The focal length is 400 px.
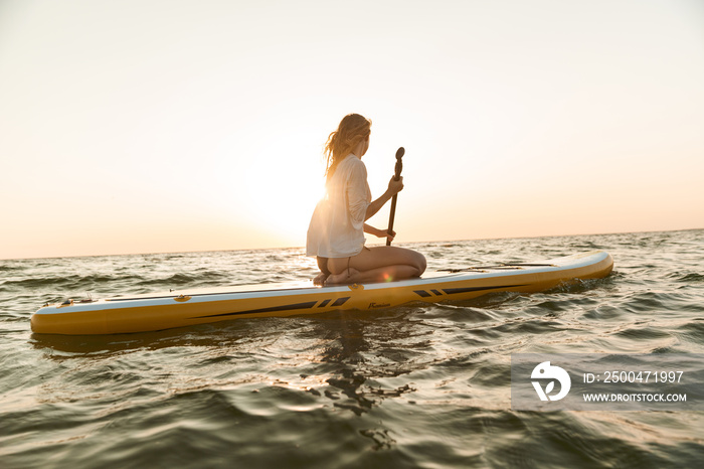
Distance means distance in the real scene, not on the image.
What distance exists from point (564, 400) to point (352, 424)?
3.65ft

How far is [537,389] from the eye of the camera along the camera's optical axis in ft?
7.14

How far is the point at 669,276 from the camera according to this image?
664 centimetres

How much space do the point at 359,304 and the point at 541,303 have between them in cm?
208

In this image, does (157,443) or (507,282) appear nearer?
(157,443)

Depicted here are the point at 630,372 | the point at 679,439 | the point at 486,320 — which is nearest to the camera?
the point at 679,439

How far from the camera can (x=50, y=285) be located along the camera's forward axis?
8.82 m

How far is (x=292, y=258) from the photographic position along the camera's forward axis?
22.5 metres

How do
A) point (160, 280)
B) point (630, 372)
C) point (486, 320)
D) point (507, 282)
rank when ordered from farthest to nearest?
1. point (160, 280)
2. point (507, 282)
3. point (486, 320)
4. point (630, 372)

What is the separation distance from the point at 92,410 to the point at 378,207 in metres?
2.87

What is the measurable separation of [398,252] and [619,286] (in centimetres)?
352

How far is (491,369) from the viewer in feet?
8.15

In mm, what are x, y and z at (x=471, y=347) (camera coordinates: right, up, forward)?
(874, -830, 2965)

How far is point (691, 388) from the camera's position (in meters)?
2.14

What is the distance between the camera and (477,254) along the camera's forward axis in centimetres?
1576

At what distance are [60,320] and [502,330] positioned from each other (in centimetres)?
389

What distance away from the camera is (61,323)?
11.8 feet

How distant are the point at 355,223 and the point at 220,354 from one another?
5.74 feet

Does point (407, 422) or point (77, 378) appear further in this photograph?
point (77, 378)

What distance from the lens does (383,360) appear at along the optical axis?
2633 mm

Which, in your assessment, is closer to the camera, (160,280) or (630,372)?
(630,372)

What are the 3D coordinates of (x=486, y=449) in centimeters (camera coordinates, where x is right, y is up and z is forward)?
(53, -85, 160)

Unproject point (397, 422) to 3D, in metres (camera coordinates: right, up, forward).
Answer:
(0.21, -0.84, 1.82)
